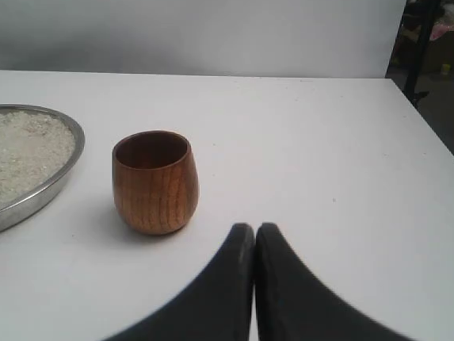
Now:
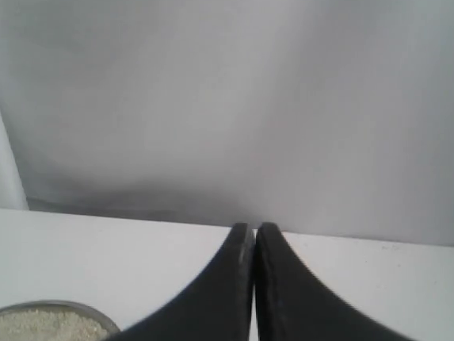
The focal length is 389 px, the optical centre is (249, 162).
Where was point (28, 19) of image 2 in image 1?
out of view
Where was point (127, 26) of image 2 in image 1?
out of view
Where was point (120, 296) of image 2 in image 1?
[65, 112]
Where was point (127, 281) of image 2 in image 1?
[71, 104]
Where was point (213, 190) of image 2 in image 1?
[147, 41]
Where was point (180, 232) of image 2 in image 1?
[117, 76]
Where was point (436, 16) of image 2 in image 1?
out of view
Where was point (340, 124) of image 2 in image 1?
out of view
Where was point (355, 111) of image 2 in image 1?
out of view
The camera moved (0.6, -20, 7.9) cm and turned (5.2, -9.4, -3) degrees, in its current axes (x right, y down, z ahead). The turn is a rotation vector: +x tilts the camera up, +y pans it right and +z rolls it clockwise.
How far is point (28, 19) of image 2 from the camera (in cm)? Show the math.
Match in image 1: out of view, so can't triangulate
Depth by eye ≈ 57.2 cm
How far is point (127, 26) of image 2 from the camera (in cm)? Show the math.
Match in image 1: out of view, so can't triangulate
Depth by eye ≈ 54.6 cm
